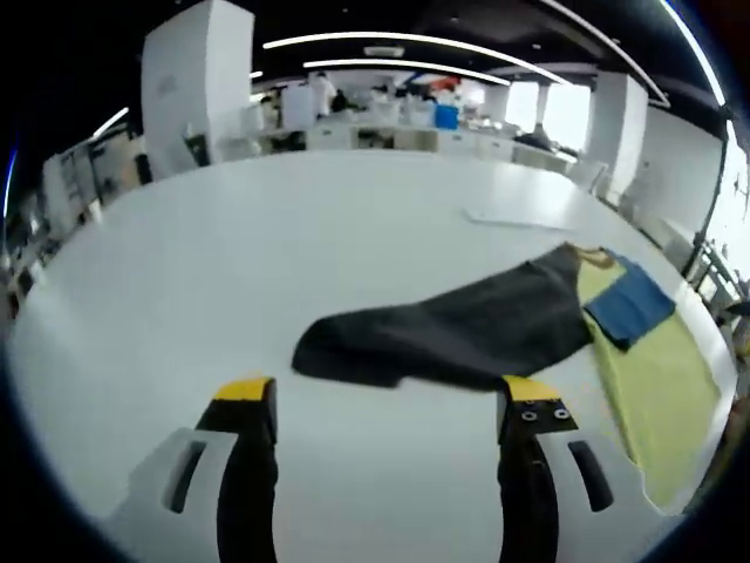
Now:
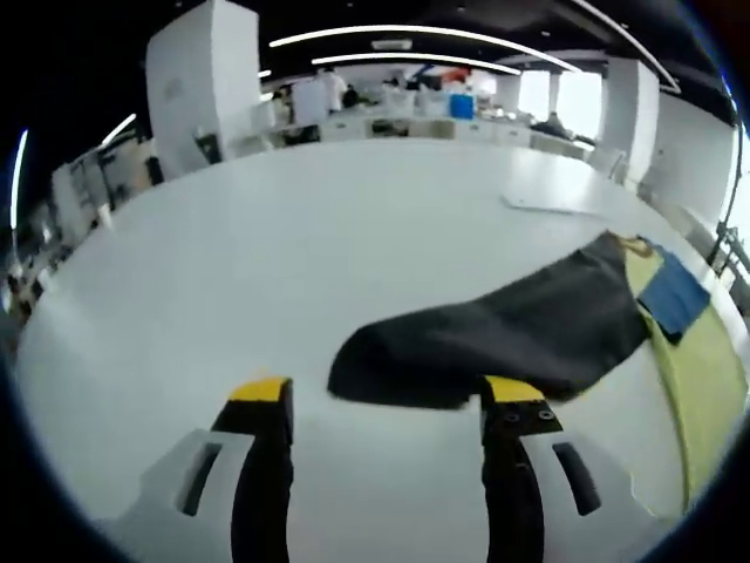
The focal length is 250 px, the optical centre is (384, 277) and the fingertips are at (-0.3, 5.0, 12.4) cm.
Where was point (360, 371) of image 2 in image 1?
[317, 356]
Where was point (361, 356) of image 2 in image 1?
[318, 343]
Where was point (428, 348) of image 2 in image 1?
[374, 340]
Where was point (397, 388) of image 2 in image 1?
[347, 371]
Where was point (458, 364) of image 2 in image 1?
[401, 355]
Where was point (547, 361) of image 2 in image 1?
[481, 358]
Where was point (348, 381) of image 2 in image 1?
[308, 364]
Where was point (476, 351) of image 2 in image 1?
[416, 345]
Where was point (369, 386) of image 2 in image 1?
[325, 369]
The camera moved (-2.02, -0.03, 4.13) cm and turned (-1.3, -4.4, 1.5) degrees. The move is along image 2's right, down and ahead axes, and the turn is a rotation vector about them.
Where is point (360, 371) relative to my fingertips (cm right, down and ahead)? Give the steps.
Same point in image 1: (317, 356)
Lens distortion: small
Corrected for the turn = (317, 356) rotated by (1.3, 4.4, -1.5) degrees = (340, 350)
Disparity in y = 350 - 371 = -21 px
Pixels from centre = 350 - 277 = 73 px
Depth = (focal length * move down - pixels from centre * move ahead) / disparity = (250 * (-0.03) - 73 * 4.13) / (-21) = (-7.5 - 301.49) / (-21) = -308.99 / (-21) = 14.7 cm
Right of the camera: about -1.5 cm
Down from the camera: about 5.8 cm
From the fingertips = (right, down, depth) - fingertips = (-1.5, 5.8, 14.7) - (-0.3, 5.0, 12.4) = (-1.2, 0.8, 2.3) cm
If I closed now, would that point be between the fingertips? no
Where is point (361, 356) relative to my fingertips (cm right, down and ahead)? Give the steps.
Same point in image 1: (318, 343)
Lens distortion: too large to triangulate
Depth: about 14.2 cm
Right of the camera: about -1.3 cm
Down from the camera: about 4.7 cm
From the fingertips = (right, down, depth) - fingertips = (-1.3, 4.7, 14.2) - (-0.3, 5.0, 12.4) = (-1.0, -0.3, 1.8) cm
If I closed now, would that point be between the fingertips? no
